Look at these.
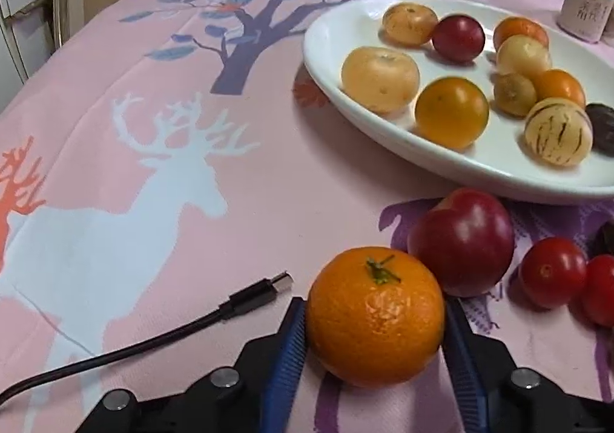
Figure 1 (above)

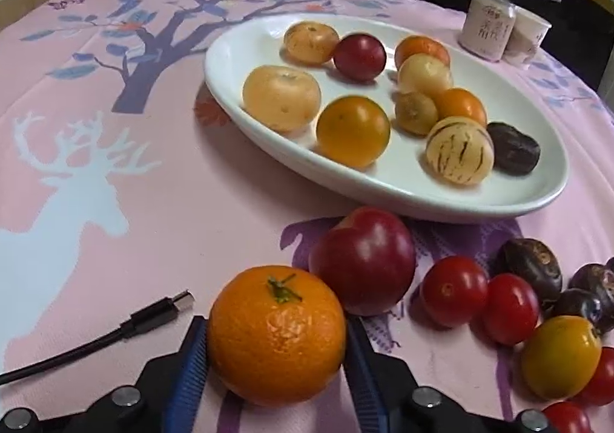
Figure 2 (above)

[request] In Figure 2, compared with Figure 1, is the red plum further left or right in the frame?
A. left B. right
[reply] A
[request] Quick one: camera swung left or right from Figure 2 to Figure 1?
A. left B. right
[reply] A
